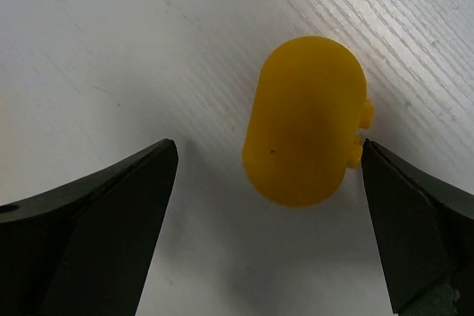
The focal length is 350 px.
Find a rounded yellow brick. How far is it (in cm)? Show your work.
Pixel: (311, 105)
Edges: (291, 205), (328, 39)
Apparent size = sqrt((328 - 291)^2 + (205 - 39)^2) = 170 px
Actual size: about 6.1 cm
Distance = focal length * actual size / apparent size = 350 * 6.1 / 170 = 12.6 cm
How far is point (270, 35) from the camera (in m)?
0.151
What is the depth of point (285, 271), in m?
0.167
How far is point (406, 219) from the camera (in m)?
0.098
